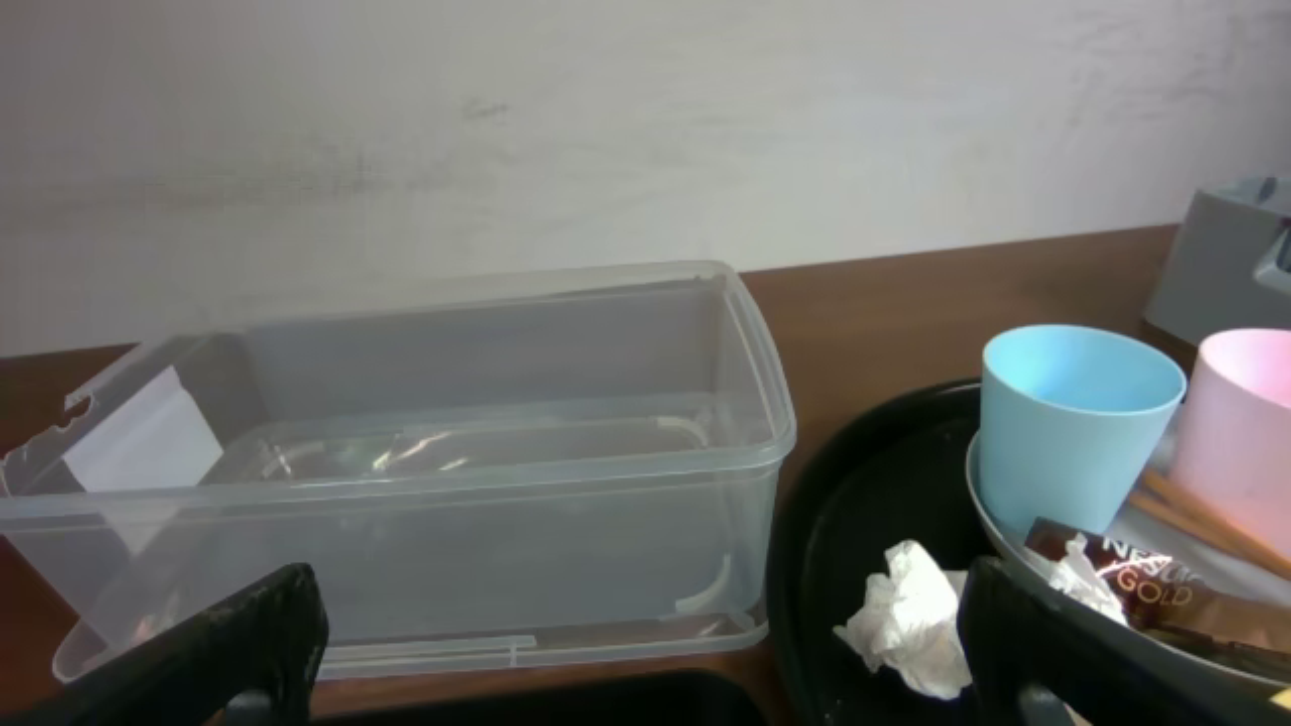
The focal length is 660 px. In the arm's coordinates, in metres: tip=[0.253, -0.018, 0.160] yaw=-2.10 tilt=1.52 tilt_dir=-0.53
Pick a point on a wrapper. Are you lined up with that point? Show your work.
Wrapper: at (1110, 575)
Spot straight below the gripper: below the image
Error right in the image ≈ 0.181 m
Error up in the image ≈ 0.122 m
Image right, in the arm's axes = (cos(yaw), sin(yaw)) = (cos(-2.10), sin(-2.10)) = (-0.505, -0.863)
Image up, in the arm's axes = (-sin(yaw), cos(yaw)) = (0.863, -0.505)
Move = error right × image right + error up × image up = 0.181 × (-0.505, -0.863) + 0.122 × (0.863, -0.505) = (0.014, -0.218) m
Target = tip + move = (0.253, -0.018) + (0.014, -0.218) = (0.267, -0.236) m
Distance to move = √(0.014² + (-0.218)²) = 0.218 m
Lined up (within 0.02 m)? 0.218 ≥ 0.02, so no
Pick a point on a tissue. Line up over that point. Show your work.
Tissue: at (904, 622)
Spot straight below the gripper: below the image
Error right in the image ≈ 0.088 m
Error up in the image ≈ 0.097 m
Image right, in the arm's axes = (cos(yaw), sin(yaw)) = (cos(-2.10), sin(-2.10)) = (-0.505, -0.863)
Image up, in the arm's axes = (-sin(yaw), cos(yaw)) = (0.863, -0.505)
Move = error right × image right + error up × image up = 0.088 × (-0.505, -0.863) + 0.097 × (0.863, -0.505) = (0.039, -0.125) m
Target = tip + move = (0.253, -0.018) + (0.039, -0.125) = (0.292, -0.143) m
Distance to move = √(0.039² + (-0.125)²) = 0.131 m
Lined up before the move (within 0.02 m)? 0.131 ≥ 0.02, so no
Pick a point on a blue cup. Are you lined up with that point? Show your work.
Blue cup: at (1080, 424)
Spot straight below the gripper: below the image
Error right in the image ≈ 0.173 m
Error up in the image ≈ 0.153 m
Image right, in the arm's axes = (cos(yaw), sin(yaw)) = (cos(-2.10), sin(-2.10)) = (-0.505, -0.863)
Image up, in the arm's axes = (-sin(yaw), cos(yaw)) = (0.863, -0.505)
Move = error right × image right + error up × image up = 0.173 × (-0.505, -0.863) + 0.153 × (0.863, -0.505) = (0.045, -0.227) m
Target = tip + move = (0.253, -0.018) + (0.045, -0.227) = (0.298, -0.245) m
Distance to move = √(0.045² + (-0.227)²) = 0.231 m
Lined up (within 0.02 m)? 0.231 ≥ 0.02, so no
